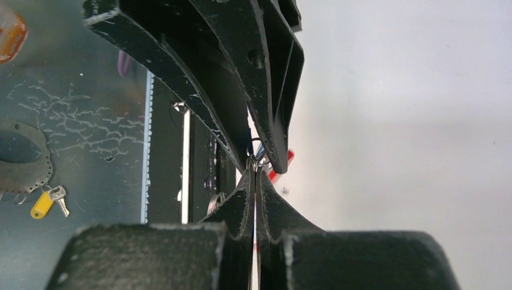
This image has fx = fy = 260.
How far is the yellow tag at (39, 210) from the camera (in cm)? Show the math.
Actual size: about 4.2 cm
Edge pixels: (34, 218), (49, 196)
Size in pixels = sqrt((49 - 34)^2 + (218 - 196)^2) = 27 px
Depth = focal length * actual size / size in pixels = 260 * 4.2 / 27 = 40.4 cm
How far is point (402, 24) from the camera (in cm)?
54.6
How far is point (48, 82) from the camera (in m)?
0.460
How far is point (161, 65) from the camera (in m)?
0.121
